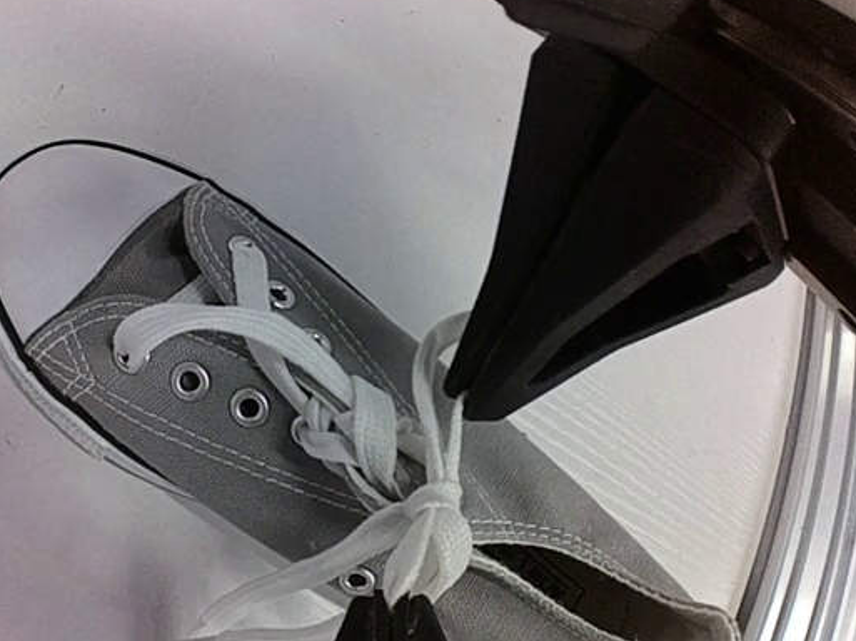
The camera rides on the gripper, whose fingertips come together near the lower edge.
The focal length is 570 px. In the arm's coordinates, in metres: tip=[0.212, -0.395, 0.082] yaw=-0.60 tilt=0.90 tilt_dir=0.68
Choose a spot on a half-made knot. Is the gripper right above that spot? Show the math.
Half-made knot: at (439, 494)
Where the gripper would land: (314, 587)
Gap right in the image ≈ 0.011 m
Gap up in the image ≈ 0.023 m
Image right, in the arm's axes = (cos(yaw), sin(yaw)) = (cos(-0.60), sin(-0.60)) = (0.825, -0.565)
Image up, in the arm's axes = (-sin(yaw), cos(yaw)) = (0.565, 0.825)
Move = gap right · image right + gap up · image up = 0.011 · (0.825, -0.565) + 0.023 · (0.565, 0.825) = (0.022, 0.013) m
Goal = tip + move = (0.212, -0.395) + (0.022, 0.013) = (0.234, -0.382) m
Length of the move = √(0.022² + 0.013²) = 0.026 m
Lined up (within 0.02 m)? 0.026 ≥ 0.02, so no
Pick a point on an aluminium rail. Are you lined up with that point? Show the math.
Aluminium rail: at (813, 518)
Where the gripper would land: (314, 587)
Gap right in the image ≈ 0.249 m
Gap up in the image ≈ 0.008 m
Image right, in the arm's axes = (cos(yaw), sin(yaw)) = (cos(-0.60), sin(-0.60)) = (0.825, -0.565)
Image up, in the arm's axes = (-sin(yaw), cos(yaw)) = (0.565, 0.825)
Move = gap right · image right + gap up · image up = 0.249 · (0.825, -0.565) + 0.008 · (0.565, 0.825) = (0.210, -0.134) m
Goal = tip + move = (0.212, -0.395) + (0.210, -0.134) = (0.422, -0.529) m
Length of the move = √(0.210² + (-0.134)²) = 0.249 m
Lined up (within 0.02 m)? 0.249 ≥ 0.02, so no
